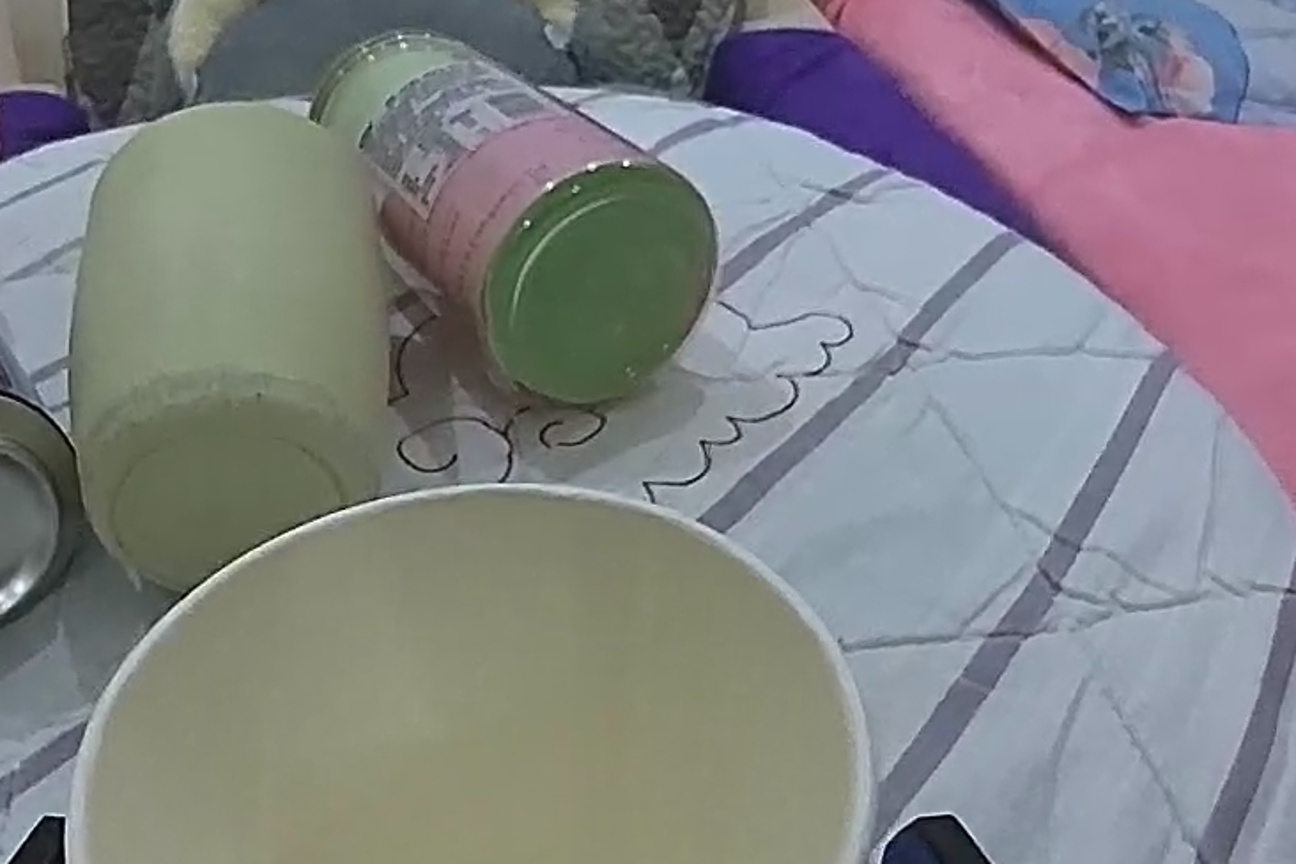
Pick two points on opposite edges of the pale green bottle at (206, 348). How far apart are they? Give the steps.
Physical span: about 6.8 cm
Edges: (69, 356), (389, 338)
Apparent span = sqrt((389 - 69)^2 + (356 - 338)^2) = 321 px
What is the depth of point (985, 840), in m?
0.169
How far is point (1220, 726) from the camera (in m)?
0.179
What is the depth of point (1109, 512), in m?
0.227
